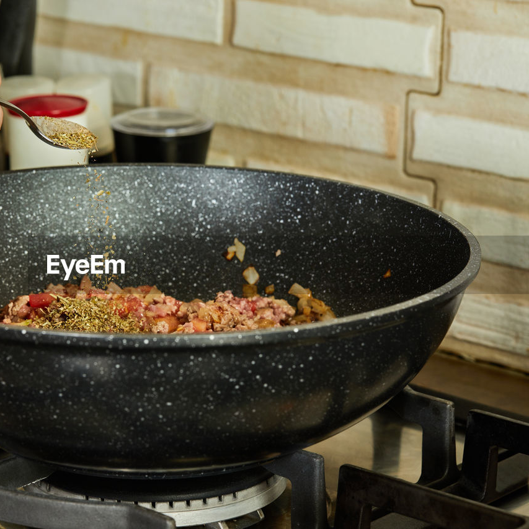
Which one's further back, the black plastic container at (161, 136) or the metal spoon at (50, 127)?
the black plastic container
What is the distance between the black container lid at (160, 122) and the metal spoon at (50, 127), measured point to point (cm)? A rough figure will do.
16 cm
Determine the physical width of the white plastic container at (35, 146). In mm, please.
55 mm
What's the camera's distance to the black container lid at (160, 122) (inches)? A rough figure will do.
31 in
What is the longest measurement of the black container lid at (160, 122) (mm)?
59 mm
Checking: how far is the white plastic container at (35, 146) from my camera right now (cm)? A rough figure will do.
78 cm
